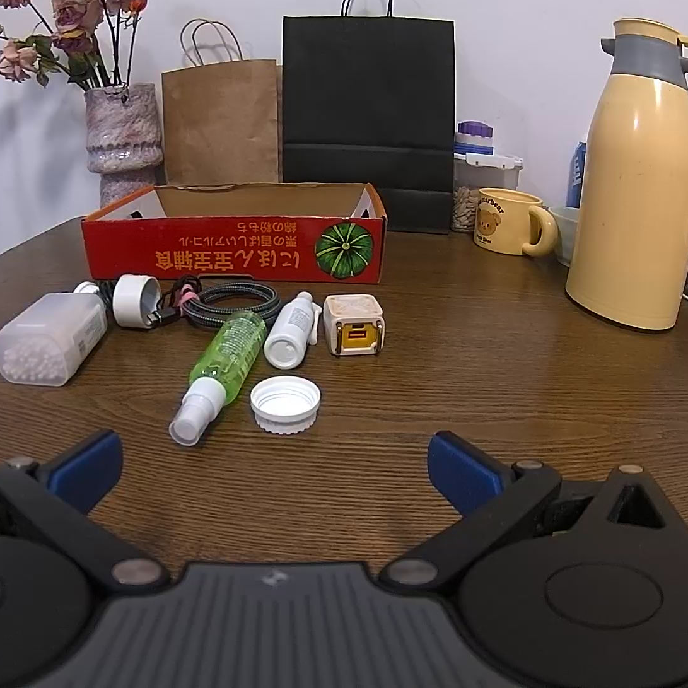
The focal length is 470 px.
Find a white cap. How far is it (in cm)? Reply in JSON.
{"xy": [285, 405], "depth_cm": 27.1}
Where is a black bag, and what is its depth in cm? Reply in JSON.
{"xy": [367, 115], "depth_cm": 63.1}
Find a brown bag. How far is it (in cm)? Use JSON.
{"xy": [222, 120], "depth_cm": 71.7}
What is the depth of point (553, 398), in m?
0.289
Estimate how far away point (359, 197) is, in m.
0.666
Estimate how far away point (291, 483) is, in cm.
23.6
